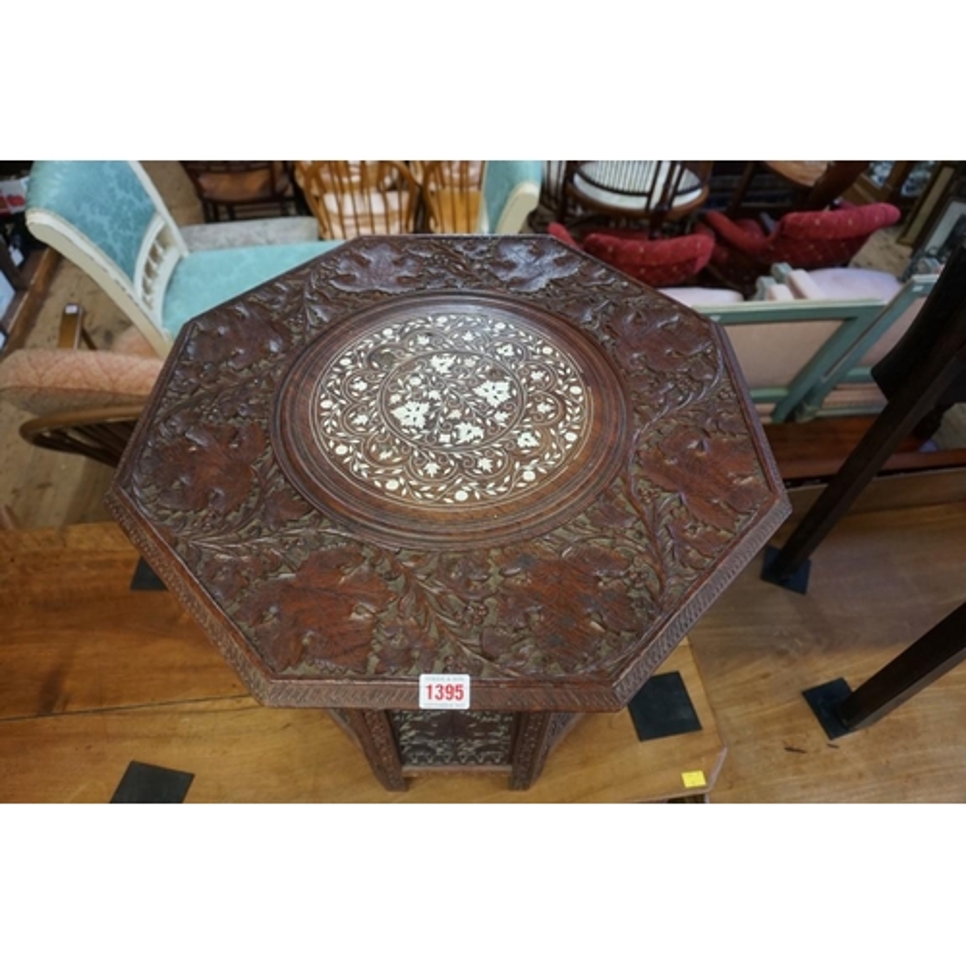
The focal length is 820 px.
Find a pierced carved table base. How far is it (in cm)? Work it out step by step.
Position in the image: (454, 742)
Edges: (350, 737), (557, 742)
Apparent size = √((557 − 350)² + (742 − 737)²) = 207 px
Real size ≈ 18.8 cm
Distance = focal length × real size ÷ apparent size = 820 × 18.8 ÷ 207 = 74.5 cm
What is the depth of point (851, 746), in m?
0.905
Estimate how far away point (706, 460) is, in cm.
68.0
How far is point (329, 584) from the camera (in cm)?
61.3
